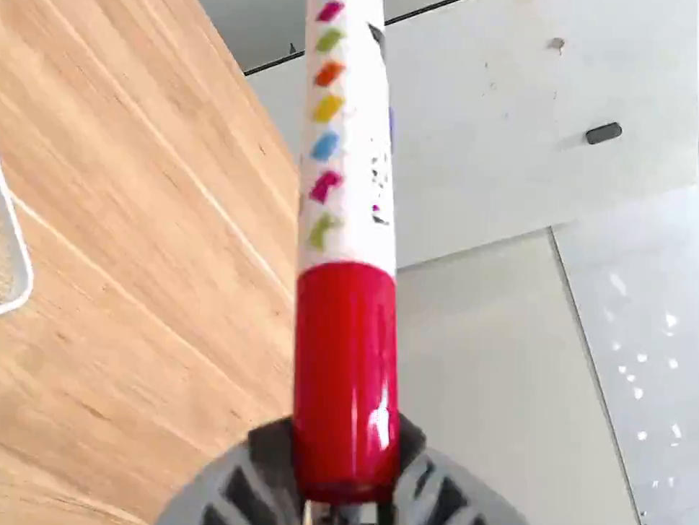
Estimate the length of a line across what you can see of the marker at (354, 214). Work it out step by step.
Actual span ≈ 1.7 cm
Edge pixels: (299, 214), (393, 214)
Apparent span = 393 − 299 = 94 px
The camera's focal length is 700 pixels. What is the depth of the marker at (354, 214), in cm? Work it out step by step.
Depth = focal length × actual span / apparent span = 700 × 1.7 / 94 = 12.7 cm
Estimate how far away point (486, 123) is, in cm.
249.3
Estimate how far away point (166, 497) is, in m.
0.519
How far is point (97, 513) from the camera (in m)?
0.440
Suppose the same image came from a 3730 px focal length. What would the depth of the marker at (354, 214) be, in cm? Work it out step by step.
Depth = focal length × actual span / apparent span = 3730 × 1.7 / 94 = 67.5 cm
